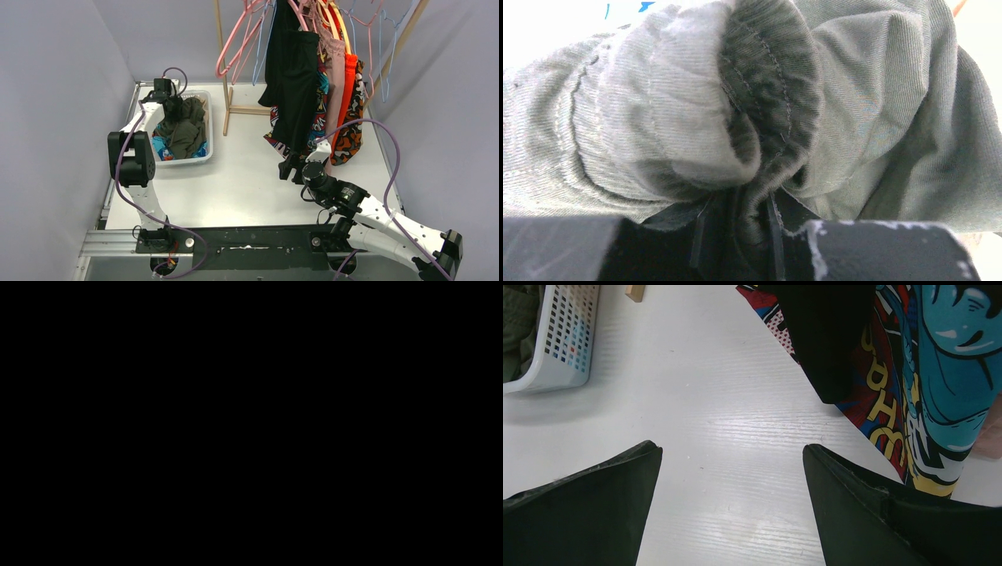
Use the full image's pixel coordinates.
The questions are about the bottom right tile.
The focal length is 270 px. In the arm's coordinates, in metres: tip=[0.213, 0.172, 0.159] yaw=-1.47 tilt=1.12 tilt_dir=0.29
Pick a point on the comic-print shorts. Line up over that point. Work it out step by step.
Comic-print shorts: at (922, 360)
Going straight down, the gripper lands at: (785, 460)
Error right in the picture ~ 0.096 m
Error up in the picture ~ 0.039 m
Picture right, in the arm's axes = (cos(yaw), sin(yaw)) = (cos(-1.47), sin(-1.47)) = (0.101, -0.995)
Picture up, in the arm's axes = (-sin(yaw), cos(yaw)) = (0.995, 0.101)
Move = error right * picture right + error up * picture up = 0.096 * (0.101, -0.995) + 0.039 * (0.995, 0.101) = (0.049, -0.092) m
Target = tip + move = (0.213, 0.172) + (0.049, -0.092) = (0.262, 0.080) m
Length of the move = sqrt(0.049**2 + (-0.092)**2) = 0.104 m
Lined up already (within 0.02 m)? 0.104 >= 0.02, so no
